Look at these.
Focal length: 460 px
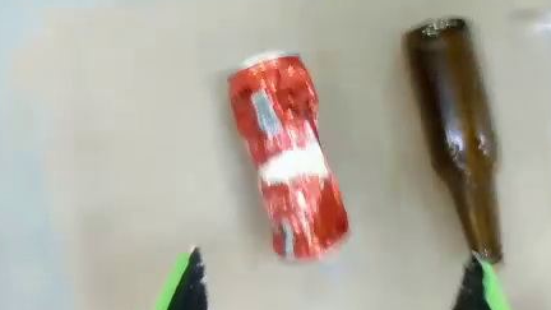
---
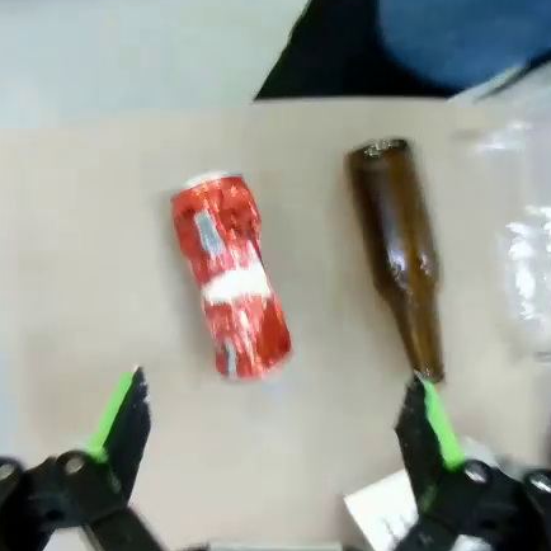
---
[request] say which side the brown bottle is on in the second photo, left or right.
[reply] right
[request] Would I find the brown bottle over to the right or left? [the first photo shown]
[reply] right
